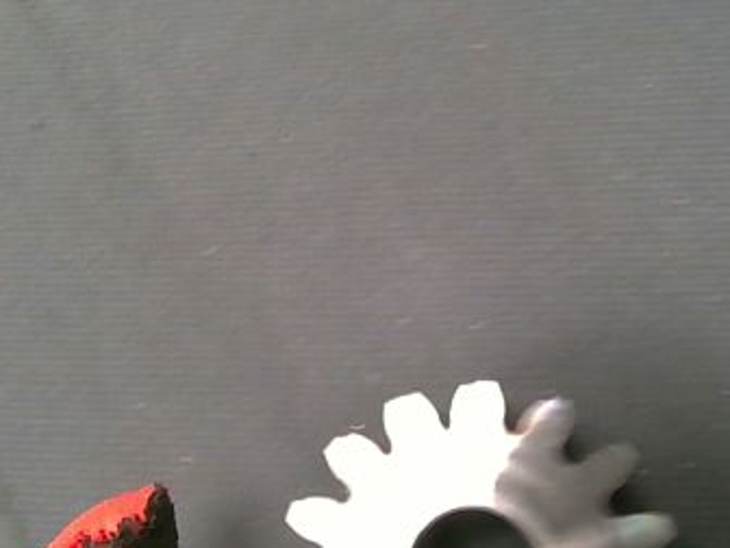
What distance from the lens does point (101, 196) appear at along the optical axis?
13.2 cm

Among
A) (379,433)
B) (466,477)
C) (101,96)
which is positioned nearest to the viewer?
(466,477)

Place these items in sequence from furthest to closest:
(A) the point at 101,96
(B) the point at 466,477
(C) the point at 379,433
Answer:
1. (A) the point at 101,96
2. (C) the point at 379,433
3. (B) the point at 466,477

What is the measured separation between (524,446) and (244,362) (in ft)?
0.154

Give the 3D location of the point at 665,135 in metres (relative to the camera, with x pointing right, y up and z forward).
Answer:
(0.042, 0.019, 0.116)

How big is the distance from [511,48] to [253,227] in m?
0.046

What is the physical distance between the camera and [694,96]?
11.6 cm

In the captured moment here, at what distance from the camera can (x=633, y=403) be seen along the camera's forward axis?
0.108 meters

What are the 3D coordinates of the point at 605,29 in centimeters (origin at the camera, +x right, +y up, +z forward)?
(3.5, 3.5, 12.1)

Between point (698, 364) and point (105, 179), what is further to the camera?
point (105, 179)

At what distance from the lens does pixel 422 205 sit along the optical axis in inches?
4.76

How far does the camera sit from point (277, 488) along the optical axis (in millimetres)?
115

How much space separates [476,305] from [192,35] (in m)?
0.062

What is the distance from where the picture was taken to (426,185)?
0.121m

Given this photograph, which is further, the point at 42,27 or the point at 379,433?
the point at 42,27

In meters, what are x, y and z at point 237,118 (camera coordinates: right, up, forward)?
(-0.019, 0.023, 0.130)

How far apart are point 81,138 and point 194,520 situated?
61 millimetres

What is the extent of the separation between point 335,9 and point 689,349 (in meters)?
0.072

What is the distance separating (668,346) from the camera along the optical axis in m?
0.109

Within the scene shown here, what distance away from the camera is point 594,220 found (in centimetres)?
11.5

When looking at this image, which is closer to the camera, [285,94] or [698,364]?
[698,364]

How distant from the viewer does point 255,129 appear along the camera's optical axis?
12.9cm
